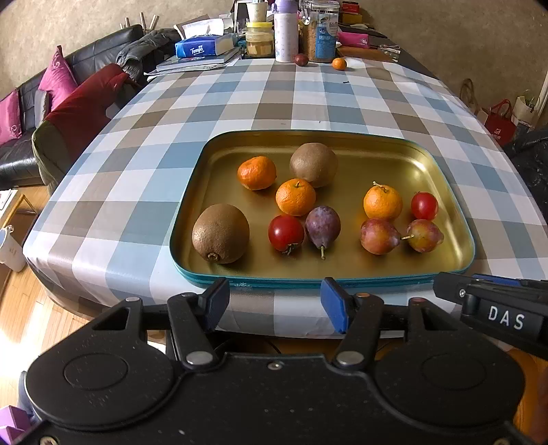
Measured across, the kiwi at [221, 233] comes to 2.1 inches.
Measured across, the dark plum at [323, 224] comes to 1.4 inches.
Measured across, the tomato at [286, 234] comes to 1.4 inches.
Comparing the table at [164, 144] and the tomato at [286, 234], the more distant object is the table.
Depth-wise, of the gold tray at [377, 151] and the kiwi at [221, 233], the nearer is the kiwi.
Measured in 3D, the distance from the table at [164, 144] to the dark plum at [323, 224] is 12.1 inches.
